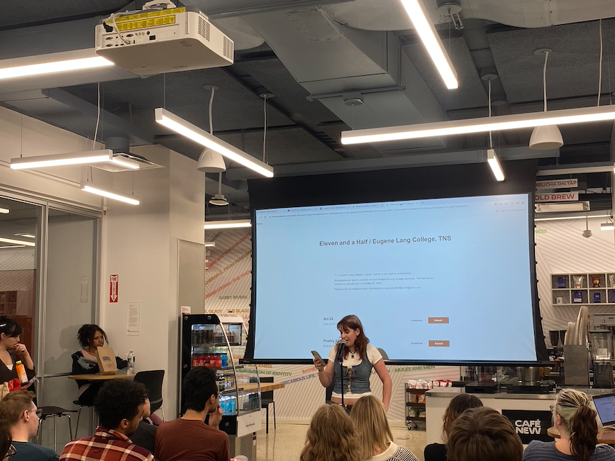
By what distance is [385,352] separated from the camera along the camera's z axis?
6211mm

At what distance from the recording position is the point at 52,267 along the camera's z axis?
741 centimetres

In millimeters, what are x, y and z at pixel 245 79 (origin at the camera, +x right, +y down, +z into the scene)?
(-589, -1426, 6198)

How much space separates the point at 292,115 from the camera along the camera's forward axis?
7.25 meters

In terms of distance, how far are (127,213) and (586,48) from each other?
531 cm

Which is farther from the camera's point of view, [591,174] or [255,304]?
[591,174]

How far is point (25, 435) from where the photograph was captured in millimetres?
3349

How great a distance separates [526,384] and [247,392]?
2.84m

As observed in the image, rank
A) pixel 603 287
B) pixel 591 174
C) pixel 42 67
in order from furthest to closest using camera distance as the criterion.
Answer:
1. pixel 603 287
2. pixel 591 174
3. pixel 42 67

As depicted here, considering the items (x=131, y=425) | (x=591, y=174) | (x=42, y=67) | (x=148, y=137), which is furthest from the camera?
(x=591, y=174)

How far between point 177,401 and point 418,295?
3.24m

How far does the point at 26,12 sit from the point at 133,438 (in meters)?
3.18

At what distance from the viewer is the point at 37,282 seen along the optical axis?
700 cm

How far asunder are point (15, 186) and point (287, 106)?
2814 mm

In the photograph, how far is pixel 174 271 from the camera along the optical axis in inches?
304

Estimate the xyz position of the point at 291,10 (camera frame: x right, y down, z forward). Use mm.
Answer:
(-101, -1370, 4077)

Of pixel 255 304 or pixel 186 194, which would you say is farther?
pixel 186 194

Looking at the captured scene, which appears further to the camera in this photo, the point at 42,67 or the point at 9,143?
the point at 9,143

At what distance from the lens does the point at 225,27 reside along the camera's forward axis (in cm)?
445

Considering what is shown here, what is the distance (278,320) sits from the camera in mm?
6645

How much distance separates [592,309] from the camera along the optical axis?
11.3m

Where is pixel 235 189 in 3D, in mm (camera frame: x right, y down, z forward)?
(-1078, -626, 9884)

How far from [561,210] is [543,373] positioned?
3.75 metres
